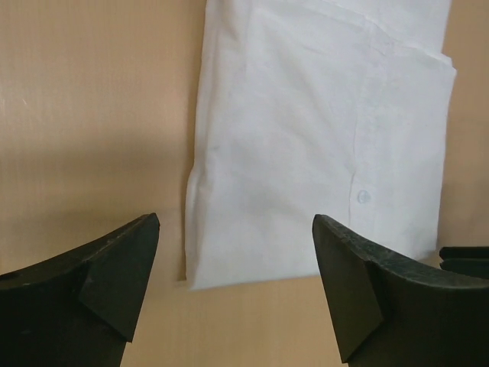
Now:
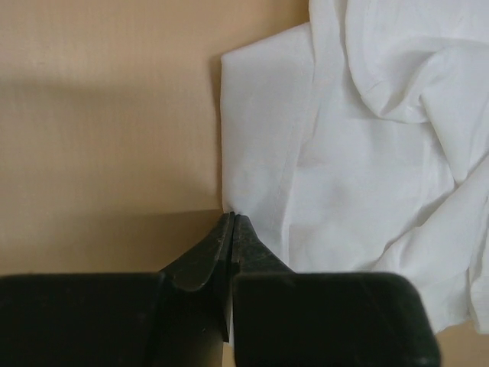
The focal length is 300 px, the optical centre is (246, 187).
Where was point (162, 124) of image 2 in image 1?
[161, 37]
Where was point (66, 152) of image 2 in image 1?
[96, 46]
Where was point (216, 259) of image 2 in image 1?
on the gripper
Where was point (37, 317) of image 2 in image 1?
on the gripper
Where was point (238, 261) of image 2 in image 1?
on the gripper
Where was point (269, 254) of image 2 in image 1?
on the gripper
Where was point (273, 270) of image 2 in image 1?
on the gripper
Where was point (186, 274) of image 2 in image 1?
on the gripper
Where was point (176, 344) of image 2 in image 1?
on the gripper
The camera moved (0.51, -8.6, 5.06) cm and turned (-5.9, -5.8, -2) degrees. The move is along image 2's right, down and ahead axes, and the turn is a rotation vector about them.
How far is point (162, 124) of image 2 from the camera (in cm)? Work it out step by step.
Same point in image 1: (161, 37)
Lens distortion: small
Corrected for the turn = (161, 37) rotated by (5.9, 5.8, 2) degrees = (195, -2)
Shift in y = -2 - 124 = -126 px
Pixels from centre = -2 - 187 = -189 px
Depth = (focal length · move down - pixels from centre · move ahead) / shift = (300 · (-8.6) - (-189) · 5.06) / (-126) = (-2580 - (-956.34)) / (-126) = -1623.66 / (-126) = 12.9 cm
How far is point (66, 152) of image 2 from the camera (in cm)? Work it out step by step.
Same point in image 1: (96, 46)
Lens distortion: small
Corrected for the turn = (96, 46) rotated by (5.9, 5.8, 2) degrees = (131, 9)
Shift in y = 9 - 152 = -143 px
Pixels from centre = 9 - 187 = -178 px
Depth = (focal length · move down - pixels from centre · move ahead) / shift = (300 · (-8.6) - (-178) · 5.06) / (-143) = (-2580 - (-900.68)) / (-143) = -1679.32 / (-143) = 11.7 cm
